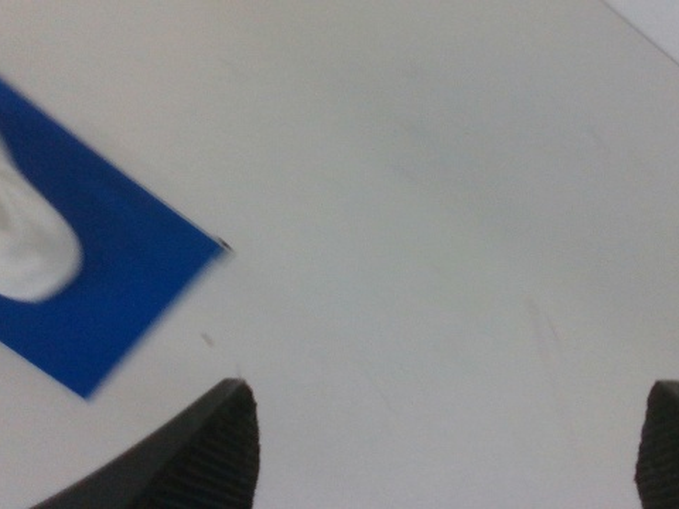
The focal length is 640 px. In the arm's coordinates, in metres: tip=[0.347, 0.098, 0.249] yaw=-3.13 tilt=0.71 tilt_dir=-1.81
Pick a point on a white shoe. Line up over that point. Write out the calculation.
White shoe: at (23, 248)
Going straight down, the gripper lands at: (335, 457)
Gap right in the picture ~ -0.159 m
Gap up in the picture ~ 0.095 m
Picture right, in the arm's axes = (cos(yaw), sin(yaw)) = (cos(-3.13), sin(-3.13)) = (-1.000, -0.012)
Picture up, in the arm's axes = (-sin(yaw), cos(yaw)) = (0.012, -1.000)
Move = gap right * picture right + gap up * picture up = -0.159 * (-1.000, -0.012) + 0.095 * (0.012, -1.000) = (0.160, -0.093) m
Target = tip + move = (0.347, 0.098) + (0.160, -0.093) = (0.507, 0.005) m
Length of the move = sqrt(0.160**2 + (-0.093)**2) = 0.185 m
Already lined up (within 0.02 m)? 0.185 >= 0.02, so no
